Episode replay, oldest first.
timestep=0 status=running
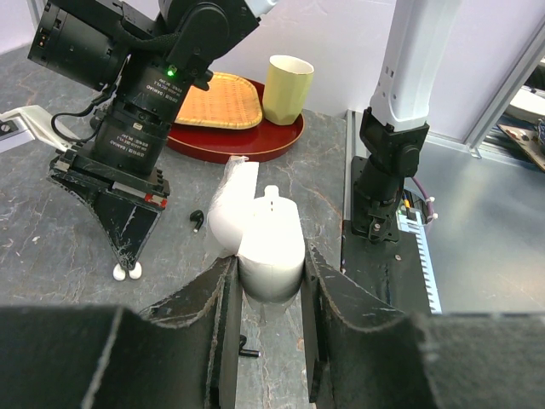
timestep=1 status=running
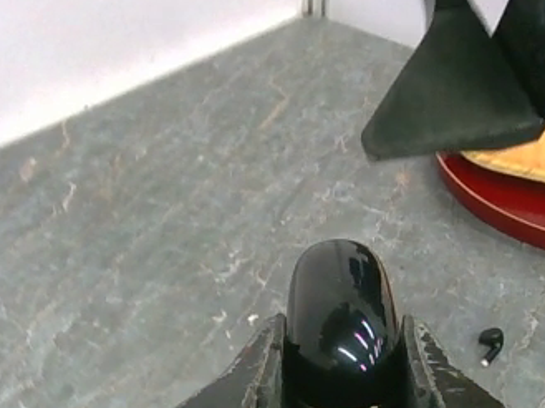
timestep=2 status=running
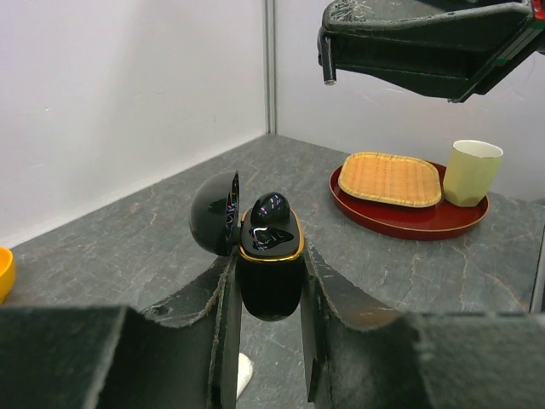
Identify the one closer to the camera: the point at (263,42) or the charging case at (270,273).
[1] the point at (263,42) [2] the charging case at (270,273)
2
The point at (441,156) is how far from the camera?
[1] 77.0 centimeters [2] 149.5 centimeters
1
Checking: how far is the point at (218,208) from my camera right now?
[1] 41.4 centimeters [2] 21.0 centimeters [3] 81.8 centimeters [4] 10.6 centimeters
4
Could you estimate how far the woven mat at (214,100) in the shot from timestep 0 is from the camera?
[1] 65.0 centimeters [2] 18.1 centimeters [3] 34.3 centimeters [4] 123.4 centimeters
1
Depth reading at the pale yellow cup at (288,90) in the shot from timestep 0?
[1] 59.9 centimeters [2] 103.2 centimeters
1
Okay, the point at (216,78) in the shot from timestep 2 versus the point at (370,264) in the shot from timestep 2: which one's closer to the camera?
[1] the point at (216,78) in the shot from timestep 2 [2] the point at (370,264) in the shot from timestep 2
2
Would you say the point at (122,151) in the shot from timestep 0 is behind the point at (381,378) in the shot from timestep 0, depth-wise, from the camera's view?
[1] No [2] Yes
2
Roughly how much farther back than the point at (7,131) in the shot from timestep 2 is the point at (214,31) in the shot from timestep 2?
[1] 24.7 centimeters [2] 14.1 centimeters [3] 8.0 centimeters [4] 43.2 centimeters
1
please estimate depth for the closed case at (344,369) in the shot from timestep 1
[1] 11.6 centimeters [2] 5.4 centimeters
1
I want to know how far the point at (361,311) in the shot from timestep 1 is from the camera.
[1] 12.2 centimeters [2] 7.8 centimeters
1
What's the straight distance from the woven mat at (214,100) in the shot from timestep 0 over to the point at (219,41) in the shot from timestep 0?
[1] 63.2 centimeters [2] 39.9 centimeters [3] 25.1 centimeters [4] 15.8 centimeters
2
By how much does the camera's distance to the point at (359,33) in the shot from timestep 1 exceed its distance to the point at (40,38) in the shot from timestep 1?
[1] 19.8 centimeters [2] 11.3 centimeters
1
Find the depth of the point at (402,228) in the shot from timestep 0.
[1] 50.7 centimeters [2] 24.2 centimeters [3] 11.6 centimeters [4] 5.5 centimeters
1
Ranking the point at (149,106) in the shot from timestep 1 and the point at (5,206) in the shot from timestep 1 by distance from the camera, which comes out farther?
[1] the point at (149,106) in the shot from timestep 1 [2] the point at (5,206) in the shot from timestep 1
1
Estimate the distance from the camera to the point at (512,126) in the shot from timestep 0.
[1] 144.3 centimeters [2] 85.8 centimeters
2
